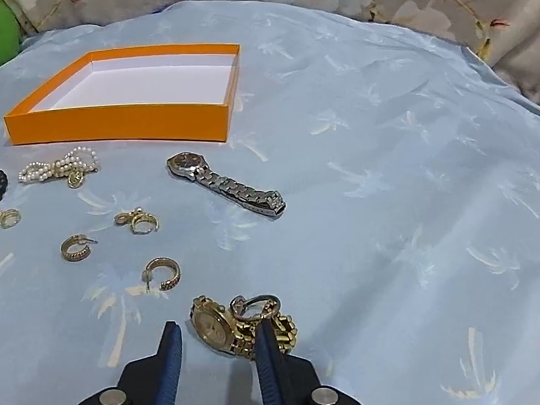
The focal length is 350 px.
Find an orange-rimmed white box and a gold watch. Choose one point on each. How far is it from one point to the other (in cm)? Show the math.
Orange-rimmed white box: at (176, 91), depth ≈ 34.1 cm
Gold watch: at (218, 327), depth ≈ 13.9 cm
Gap across the image ≈ 20.6 cm
Depth gap = 34.1 − 13.9 = 20.2 cm
Total distance = √(gap across the image² + depth gap²) = √(20.6² + 20.2²) = 28.9 cm
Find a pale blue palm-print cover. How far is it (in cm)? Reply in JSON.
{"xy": [453, 264], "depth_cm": 17.1}
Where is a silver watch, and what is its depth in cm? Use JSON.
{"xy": [191, 166], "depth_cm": 22.8}
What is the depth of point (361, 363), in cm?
13.4
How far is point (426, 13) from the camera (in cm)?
41.6
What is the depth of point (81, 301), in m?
0.16
